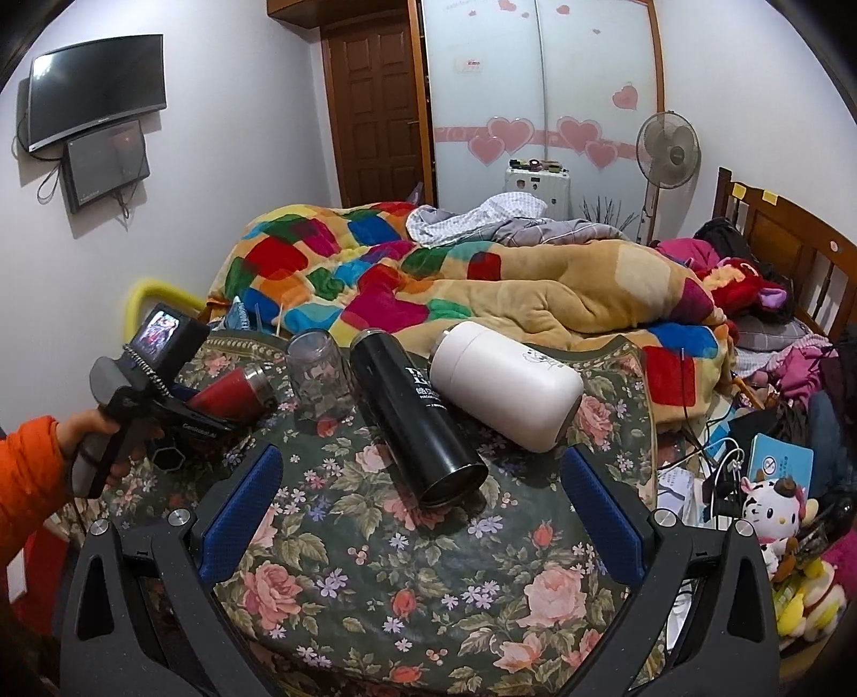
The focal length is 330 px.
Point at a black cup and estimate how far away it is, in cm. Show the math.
Position in the image: (418, 424)
Opposite edges: (382, 436), (440, 399)
Size in the image = √((440 − 382)² + (436 − 399)²) = 69 px
Physical size ≈ 6.1 cm
Distance from the camera = focal length × physical size ÷ size in the image = 330 × 6.1 ÷ 69 = 29.2 cm
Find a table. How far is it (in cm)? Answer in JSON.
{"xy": [429, 601], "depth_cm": 20.3}
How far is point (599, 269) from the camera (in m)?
0.56
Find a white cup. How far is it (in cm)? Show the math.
Position in the image: (509, 384)
Opposite edges: (483, 423), (522, 344)
Size in the image = √((522 − 483)² + (423 − 344)²) = 88 px
Physical size ≈ 7.8 cm
Distance from the camera = focal length × physical size ÷ size in the image = 330 × 7.8 ÷ 88 = 29.2 cm
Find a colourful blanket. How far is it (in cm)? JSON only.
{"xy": [482, 284], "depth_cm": 68.8}
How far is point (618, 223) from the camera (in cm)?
176.0
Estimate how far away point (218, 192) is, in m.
1.42
